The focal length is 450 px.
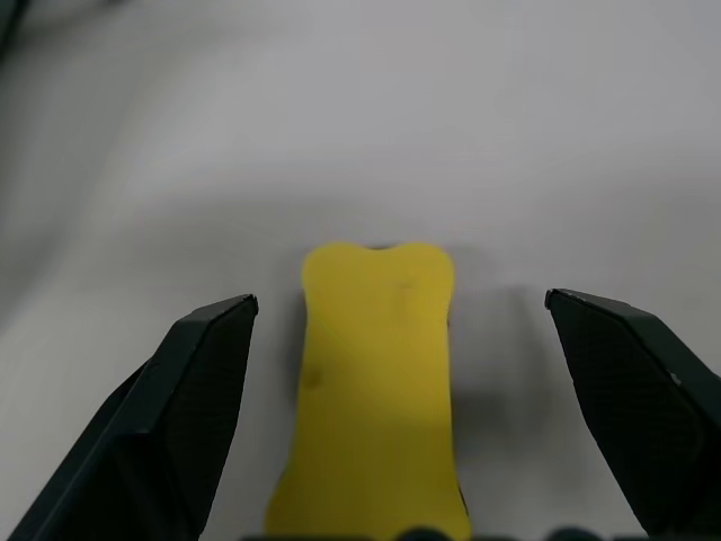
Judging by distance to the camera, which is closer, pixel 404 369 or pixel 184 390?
pixel 184 390

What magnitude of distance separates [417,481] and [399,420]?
0.012 meters

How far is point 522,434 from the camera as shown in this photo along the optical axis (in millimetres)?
99

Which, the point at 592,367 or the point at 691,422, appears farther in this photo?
the point at 592,367

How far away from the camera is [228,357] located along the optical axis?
82 mm

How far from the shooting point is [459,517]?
81 mm

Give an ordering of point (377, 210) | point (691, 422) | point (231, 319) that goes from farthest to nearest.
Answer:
1. point (377, 210)
2. point (231, 319)
3. point (691, 422)

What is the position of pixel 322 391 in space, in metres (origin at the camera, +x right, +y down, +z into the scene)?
(-0.007, 0.025, 0.093)

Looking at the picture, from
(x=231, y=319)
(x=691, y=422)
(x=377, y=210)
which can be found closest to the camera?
(x=691, y=422)

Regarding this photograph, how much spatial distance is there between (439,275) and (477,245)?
2.3 centimetres

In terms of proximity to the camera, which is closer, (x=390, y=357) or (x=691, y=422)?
(x=691, y=422)

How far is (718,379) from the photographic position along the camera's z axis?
6.3 centimetres

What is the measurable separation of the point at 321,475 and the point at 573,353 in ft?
0.186

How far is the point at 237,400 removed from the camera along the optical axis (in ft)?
0.275

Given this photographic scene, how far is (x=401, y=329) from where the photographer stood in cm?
10.0

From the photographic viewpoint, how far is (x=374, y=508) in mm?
81

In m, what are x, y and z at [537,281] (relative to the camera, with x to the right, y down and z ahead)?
(0.048, 0.003, 0.116)

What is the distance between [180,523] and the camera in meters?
0.066

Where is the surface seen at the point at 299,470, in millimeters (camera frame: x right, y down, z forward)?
(-11, 39, 86)

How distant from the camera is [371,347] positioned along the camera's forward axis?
0.320 feet
